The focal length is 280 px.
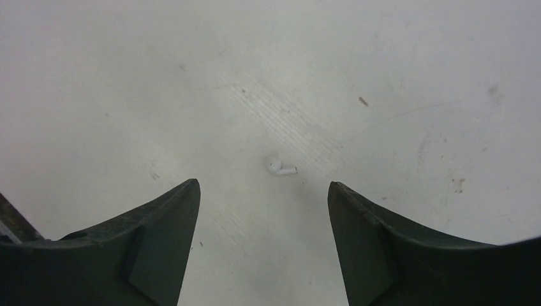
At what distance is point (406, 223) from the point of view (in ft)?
0.297

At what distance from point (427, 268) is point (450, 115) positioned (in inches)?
10.74

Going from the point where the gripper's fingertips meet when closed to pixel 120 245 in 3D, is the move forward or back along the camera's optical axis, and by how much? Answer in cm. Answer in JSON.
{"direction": "back", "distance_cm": 8.1}

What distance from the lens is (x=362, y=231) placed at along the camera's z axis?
3.77 inches

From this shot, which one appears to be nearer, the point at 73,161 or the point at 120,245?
the point at 120,245

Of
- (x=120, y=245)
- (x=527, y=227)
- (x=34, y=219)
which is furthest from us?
(x=34, y=219)

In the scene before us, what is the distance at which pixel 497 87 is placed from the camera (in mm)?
274

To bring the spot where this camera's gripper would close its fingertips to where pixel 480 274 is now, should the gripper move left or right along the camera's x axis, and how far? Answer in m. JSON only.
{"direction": "right", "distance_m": 0.040}

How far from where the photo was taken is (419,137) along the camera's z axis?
279 millimetres

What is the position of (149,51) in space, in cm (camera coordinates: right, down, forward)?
(-13.0, -11.0, 30.0)

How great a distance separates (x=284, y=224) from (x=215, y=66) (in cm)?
18.2

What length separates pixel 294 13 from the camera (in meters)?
0.289

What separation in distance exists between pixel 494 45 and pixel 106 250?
36.3 cm

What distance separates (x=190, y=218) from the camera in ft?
0.427

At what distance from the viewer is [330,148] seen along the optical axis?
0.934 feet

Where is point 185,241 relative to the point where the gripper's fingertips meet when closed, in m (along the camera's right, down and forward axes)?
(-0.034, 0.022, -0.025)

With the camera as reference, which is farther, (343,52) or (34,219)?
(34,219)

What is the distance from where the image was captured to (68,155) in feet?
0.998

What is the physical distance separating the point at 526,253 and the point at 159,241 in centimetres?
9.3

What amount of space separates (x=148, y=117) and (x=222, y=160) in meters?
0.095

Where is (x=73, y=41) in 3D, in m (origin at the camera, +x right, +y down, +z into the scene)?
(-0.218, -0.125, 0.306)

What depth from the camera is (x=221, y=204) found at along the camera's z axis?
29.1cm

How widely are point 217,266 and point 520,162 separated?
0.324 meters

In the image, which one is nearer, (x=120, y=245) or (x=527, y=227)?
(x=120, y=245)

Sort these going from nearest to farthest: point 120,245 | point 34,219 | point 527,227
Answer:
point 120,245 < point 527,227 < point 34,219

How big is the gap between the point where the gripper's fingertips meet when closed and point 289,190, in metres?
0.141

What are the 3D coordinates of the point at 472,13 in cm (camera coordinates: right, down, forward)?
(20.6, -14.1, 27.7)
